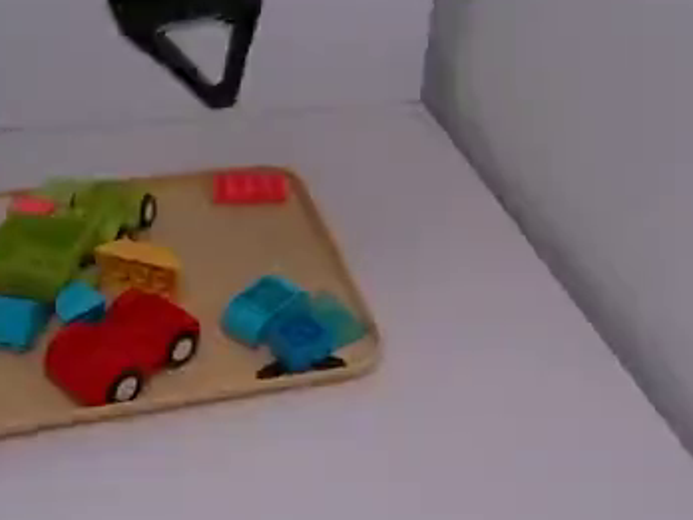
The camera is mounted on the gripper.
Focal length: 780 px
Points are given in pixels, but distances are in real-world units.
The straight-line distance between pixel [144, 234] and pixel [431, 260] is 9.3 inches.
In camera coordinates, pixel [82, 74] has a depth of 29.7 inches.
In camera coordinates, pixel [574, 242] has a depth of 25.7 inches.
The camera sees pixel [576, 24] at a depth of 24.3 inches.
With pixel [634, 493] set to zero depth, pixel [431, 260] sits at 6.8 inches.
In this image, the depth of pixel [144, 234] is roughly 25.0 inches.
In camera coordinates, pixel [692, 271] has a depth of 20.6 inches.
